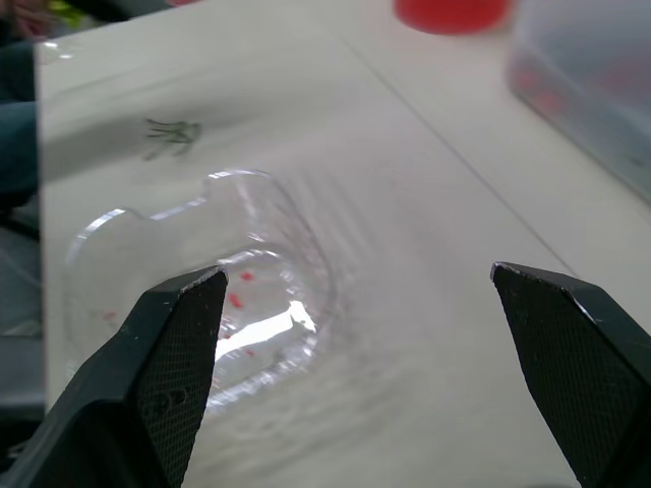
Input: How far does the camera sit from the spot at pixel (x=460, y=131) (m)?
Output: roughly 0.412 metres
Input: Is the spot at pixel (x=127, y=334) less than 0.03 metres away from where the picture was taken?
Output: no
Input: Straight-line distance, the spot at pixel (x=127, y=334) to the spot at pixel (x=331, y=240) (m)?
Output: roughly 0.279 metres
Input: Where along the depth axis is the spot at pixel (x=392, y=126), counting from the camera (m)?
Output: roughly 0.424 metres
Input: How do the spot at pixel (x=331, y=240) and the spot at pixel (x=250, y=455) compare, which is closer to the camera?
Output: the spot at pixel (x=250, y=455)
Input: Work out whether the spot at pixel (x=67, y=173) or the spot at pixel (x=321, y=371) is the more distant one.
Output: the spot at pixel (x=67, y=173)
